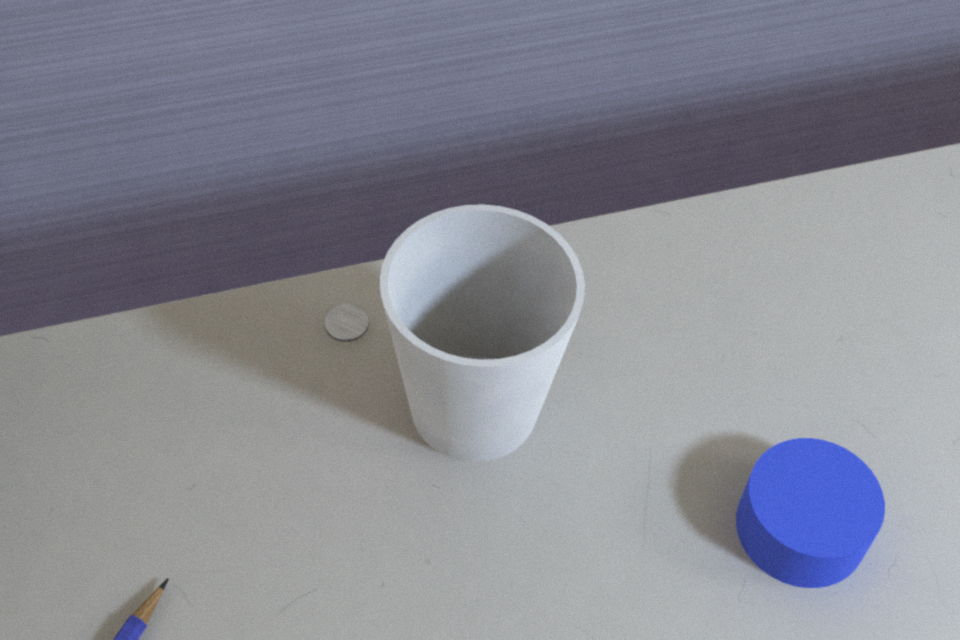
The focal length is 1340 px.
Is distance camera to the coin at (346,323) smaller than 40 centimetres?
No
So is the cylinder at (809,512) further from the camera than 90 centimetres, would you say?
No
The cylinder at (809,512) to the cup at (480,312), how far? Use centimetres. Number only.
15.5
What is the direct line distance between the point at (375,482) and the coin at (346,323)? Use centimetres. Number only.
8.0
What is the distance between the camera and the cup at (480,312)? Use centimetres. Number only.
56.2
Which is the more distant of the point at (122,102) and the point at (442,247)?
point at (122,102)
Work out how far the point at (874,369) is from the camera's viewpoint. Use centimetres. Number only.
59.0
